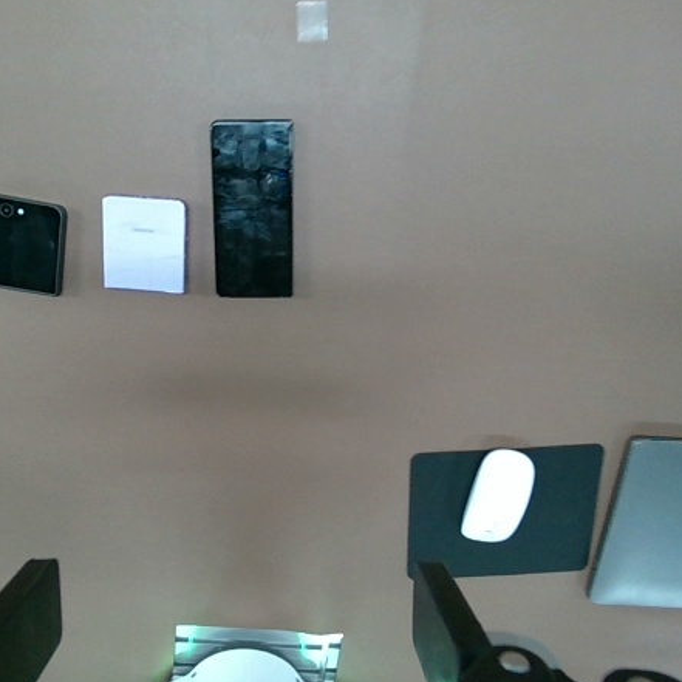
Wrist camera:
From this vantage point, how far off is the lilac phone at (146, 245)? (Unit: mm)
~549 mm

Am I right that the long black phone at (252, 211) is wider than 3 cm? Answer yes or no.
Yes

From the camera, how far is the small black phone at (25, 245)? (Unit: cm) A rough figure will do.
~54 cm

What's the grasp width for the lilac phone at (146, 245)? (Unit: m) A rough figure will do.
~0.08 m

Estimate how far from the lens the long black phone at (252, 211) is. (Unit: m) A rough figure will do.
~0.54 m

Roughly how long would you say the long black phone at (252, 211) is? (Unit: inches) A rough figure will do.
~6 in

